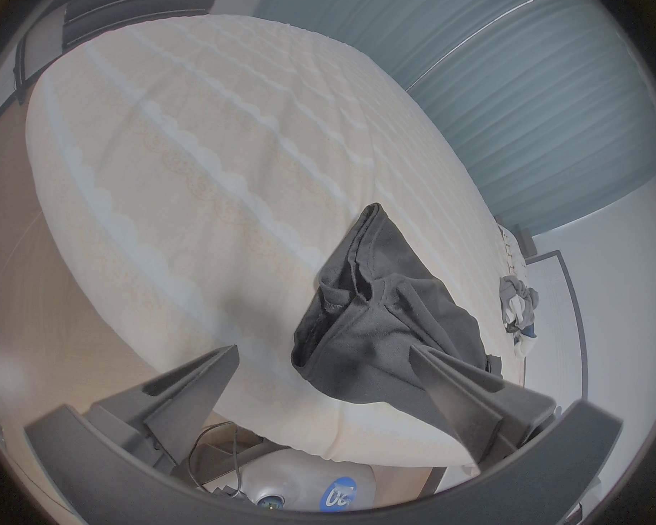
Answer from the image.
**What's the z-distance of the point at <489, 253> from the camera? Roughly is fine.**
570 mm

**How much distance separates the camera from the point at <369, 263>? Roughly is fine.**
151 mm

**The point at <311, 419> vs the point at <456, 160>: is the first one nearer the camera? True or false?**
true

**Give the 3D distance separating the point at <432, 257> and the point at <489, 253>. Roughly is fine.**
553 mm

**From where this photo was taken, how far away is the point at <423, 267>? Roughly is fine.**
205 mm

**How far is the point at <185, 306> from where the picture was taken? Roughly is fine.**
88 mm

